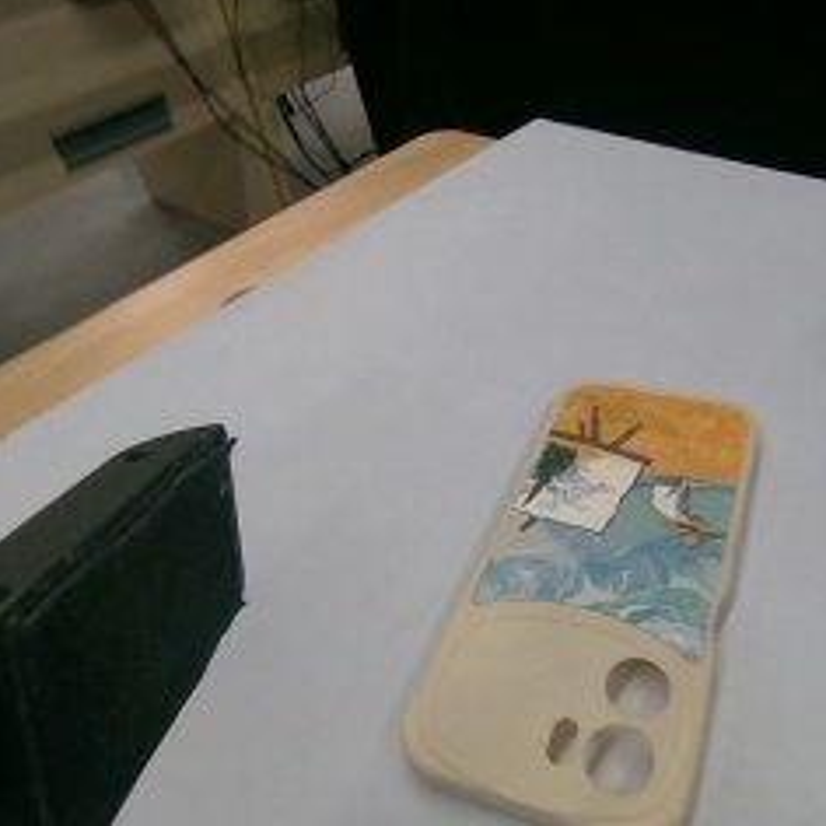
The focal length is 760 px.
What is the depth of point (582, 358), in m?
0.344
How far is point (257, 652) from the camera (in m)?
0.247
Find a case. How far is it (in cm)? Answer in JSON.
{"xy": [610, 579], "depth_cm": 24.1}
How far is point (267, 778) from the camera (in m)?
0.216
